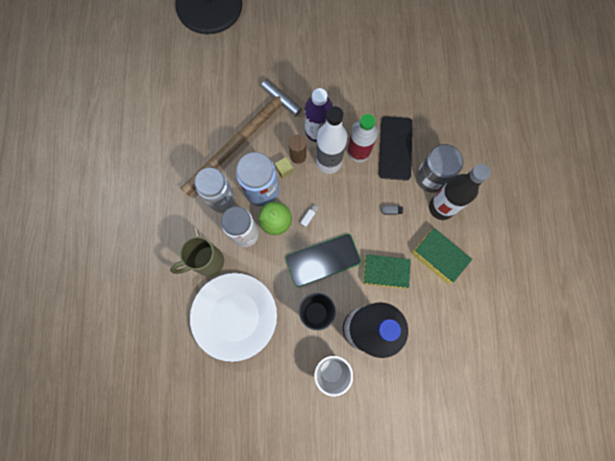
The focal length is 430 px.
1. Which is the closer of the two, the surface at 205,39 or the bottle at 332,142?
bottle at 332,142
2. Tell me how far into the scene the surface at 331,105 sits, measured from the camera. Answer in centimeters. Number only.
90.5
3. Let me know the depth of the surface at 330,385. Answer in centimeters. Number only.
87.0
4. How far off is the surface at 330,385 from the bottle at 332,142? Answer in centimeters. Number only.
48.4
